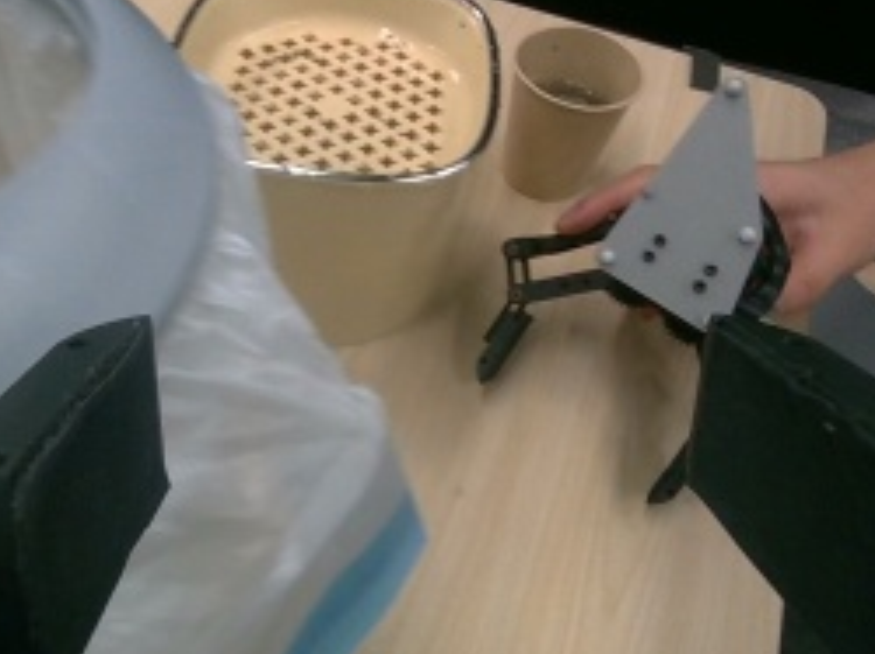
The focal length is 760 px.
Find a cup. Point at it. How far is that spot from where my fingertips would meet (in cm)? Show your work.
Where the fingertips would meet: at (415, 365), depth ≈ 11.4 cm
Cup: at (579, 75), depth ≈ 45.4 cm
Ahead = object depth − fingertip depth = 45.4 − 11.4 = 34.0 cm
Right of the fingertips ≈ 12.7 cm
Down from the fingertips ≈ -15.1 cm
Total distance = √(ahead² + right² + down²) = √(34.0² + 12.7² + (-15.1)²) = 39.3 cm
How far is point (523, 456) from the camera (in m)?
0.371
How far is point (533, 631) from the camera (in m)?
0.324
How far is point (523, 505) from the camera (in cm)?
35.6
